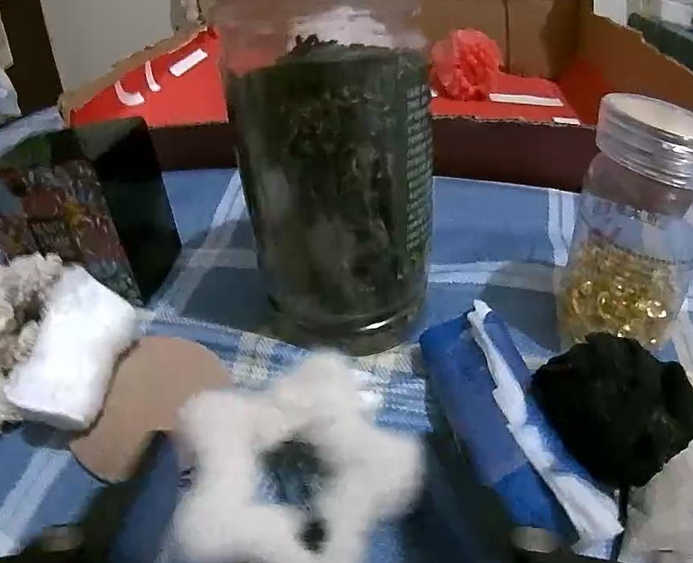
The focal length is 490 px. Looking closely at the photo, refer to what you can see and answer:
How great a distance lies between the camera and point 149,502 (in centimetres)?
8.3

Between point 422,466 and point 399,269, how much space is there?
5.7cm

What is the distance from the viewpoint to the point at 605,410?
3.85 inches

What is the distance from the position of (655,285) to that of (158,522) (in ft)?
0.47

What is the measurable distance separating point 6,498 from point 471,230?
199 mm

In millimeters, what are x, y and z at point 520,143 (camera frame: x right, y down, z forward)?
(80, -63, 208)

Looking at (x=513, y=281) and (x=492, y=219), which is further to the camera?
(x=492, y=219)

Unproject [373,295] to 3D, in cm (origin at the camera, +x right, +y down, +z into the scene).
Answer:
(0.8, 0.4, 14.2)

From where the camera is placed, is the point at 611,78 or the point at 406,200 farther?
the point at 611,78

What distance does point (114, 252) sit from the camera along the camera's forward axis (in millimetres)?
167

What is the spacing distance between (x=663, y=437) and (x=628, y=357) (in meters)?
0.02

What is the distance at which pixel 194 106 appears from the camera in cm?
34.6

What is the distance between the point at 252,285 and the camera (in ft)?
0.61

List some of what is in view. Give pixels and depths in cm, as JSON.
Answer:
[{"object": "white star-shaped fluffy clip", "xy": [288, 470], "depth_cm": 11.3}, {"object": "tall dark jar", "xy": [325, 129], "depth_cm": 11.3}, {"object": "tan disc", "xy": [145, 397], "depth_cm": 13.4}, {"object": "blue packet", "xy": [487, 413], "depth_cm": 11.6}, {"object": "black pompom", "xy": [617, 407], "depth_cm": 9.7}]

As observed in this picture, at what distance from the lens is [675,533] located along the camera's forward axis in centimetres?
8.7

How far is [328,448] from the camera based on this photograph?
108 millimetres

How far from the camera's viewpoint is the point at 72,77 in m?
1.47

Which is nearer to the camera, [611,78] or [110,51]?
[611,78]
